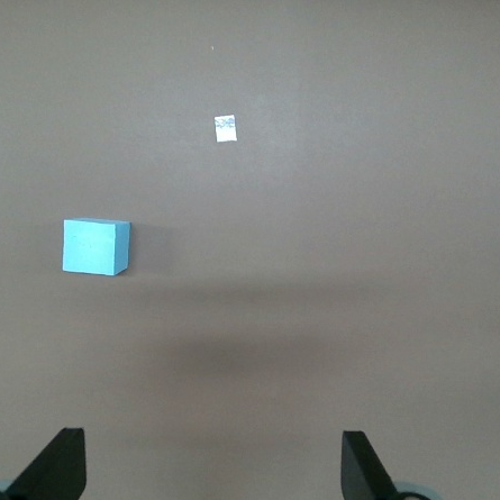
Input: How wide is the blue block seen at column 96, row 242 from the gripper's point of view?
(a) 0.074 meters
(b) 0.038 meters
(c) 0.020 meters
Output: (a) 0.074 meters
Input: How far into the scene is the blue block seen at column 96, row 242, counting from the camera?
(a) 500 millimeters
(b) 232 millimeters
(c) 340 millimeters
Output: (a) 500 millimeters
